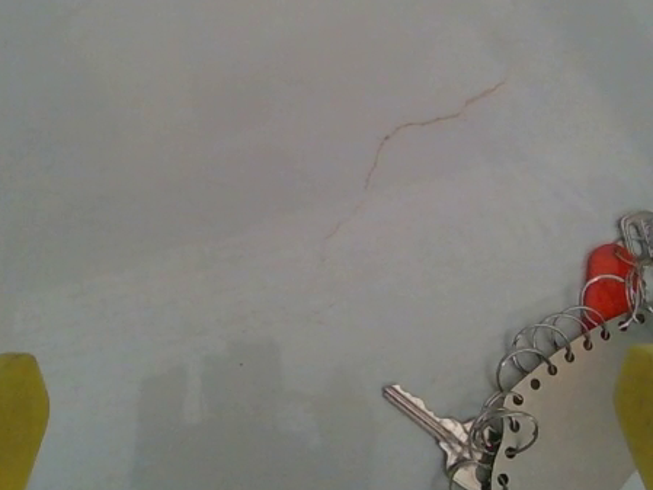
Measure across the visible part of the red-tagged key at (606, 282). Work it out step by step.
Actual size ≈ 3.3 cm
Opposite edges: (604, 317), (610, 243)
Size in the image = √((610 − 604)² + (317 − 243)²) = 74 px
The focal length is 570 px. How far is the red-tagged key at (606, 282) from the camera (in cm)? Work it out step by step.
Distance = focal length × actual size ÷ size in the image = 570 × 3.3 ÷ 74 = 25.4 cm
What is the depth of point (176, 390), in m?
0.213
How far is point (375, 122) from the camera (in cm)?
26.0
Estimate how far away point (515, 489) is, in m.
0.216
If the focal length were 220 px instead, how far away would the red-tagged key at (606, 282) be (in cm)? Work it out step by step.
Distance = focal length × actual size ÷ size in the image = 220 × 3.3 ÷ 74 = 9.8 cm
